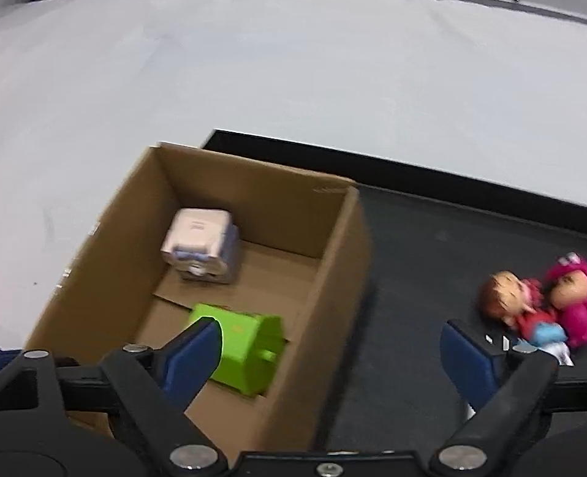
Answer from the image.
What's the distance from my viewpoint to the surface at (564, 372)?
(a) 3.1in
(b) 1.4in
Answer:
a
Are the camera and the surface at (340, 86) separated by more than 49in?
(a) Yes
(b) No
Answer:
b
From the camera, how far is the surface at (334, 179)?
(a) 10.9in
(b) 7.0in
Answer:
a
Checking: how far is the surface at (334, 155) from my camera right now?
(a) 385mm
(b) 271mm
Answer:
a
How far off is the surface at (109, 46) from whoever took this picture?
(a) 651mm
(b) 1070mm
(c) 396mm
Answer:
a
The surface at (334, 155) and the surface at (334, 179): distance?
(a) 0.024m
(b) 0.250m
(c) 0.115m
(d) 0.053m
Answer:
c
